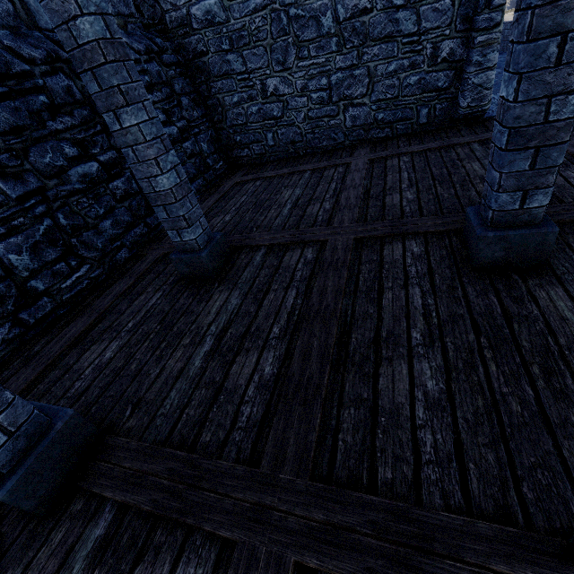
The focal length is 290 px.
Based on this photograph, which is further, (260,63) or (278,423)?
(260,63)

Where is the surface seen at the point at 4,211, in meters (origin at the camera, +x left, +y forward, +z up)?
(3.27, 3.33, 0.88)

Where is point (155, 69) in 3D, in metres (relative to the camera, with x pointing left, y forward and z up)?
(2.56, 5.60, 4.24)

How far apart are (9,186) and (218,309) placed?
9.53 ft

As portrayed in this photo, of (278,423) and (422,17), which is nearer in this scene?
(278,423)

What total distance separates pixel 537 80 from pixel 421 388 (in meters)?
2.05

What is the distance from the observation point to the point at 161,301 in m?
3.51

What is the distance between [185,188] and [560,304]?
11.7 feet

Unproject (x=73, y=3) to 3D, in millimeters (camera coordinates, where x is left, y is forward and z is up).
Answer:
(1610, 2160, 2137)

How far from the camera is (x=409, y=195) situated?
161 inches

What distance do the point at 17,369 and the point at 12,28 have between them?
14.4ft

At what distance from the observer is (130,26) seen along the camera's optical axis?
5.49m

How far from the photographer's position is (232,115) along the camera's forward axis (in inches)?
281

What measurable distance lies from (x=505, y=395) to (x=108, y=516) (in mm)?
2535

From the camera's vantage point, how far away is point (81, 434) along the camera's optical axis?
2.04 m

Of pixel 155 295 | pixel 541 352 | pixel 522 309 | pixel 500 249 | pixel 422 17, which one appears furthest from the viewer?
pixel 422 17

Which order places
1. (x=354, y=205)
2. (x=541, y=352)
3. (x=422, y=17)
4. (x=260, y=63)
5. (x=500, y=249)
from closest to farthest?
(x=541, y=352)
(x=500, y=249)
(x=354, y=205)
(x=422, y=17)
(x=260, y=63)

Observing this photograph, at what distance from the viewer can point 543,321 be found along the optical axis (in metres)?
2.05

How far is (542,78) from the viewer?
1.75 metres

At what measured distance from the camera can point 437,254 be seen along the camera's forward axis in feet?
9.61

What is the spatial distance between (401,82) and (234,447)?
23.3 feet

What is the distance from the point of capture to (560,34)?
1621 mm

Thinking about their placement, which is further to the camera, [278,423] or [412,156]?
[412,156]
